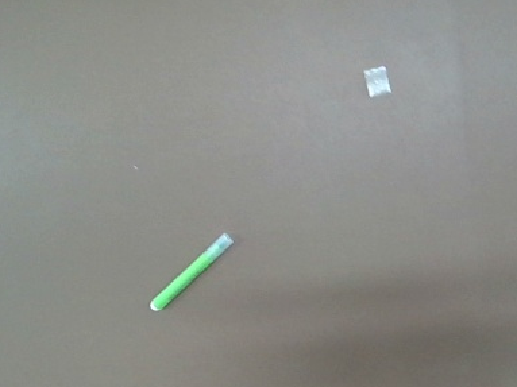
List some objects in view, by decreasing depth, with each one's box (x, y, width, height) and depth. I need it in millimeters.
green marker: [150, 233, 84, 78], 625 mm
white tape piece: [363, 66, 28, 32], 589 mm

